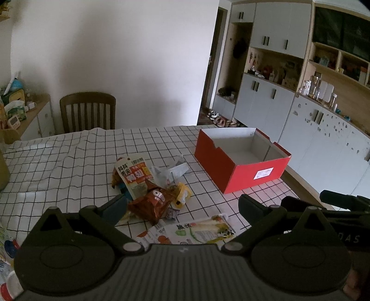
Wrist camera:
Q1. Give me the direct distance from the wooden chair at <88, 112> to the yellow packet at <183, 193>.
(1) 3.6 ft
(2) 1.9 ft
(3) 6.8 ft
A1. 1

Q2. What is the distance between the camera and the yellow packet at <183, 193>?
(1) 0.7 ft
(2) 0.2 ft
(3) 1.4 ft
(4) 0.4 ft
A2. 3

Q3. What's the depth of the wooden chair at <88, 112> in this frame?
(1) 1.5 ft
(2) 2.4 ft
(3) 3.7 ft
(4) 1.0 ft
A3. 3

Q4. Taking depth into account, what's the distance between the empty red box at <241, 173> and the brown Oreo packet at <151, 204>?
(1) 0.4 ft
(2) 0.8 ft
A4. 2

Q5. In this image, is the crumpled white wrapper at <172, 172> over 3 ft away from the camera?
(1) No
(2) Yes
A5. 1

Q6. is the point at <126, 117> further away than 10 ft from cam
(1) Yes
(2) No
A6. 2

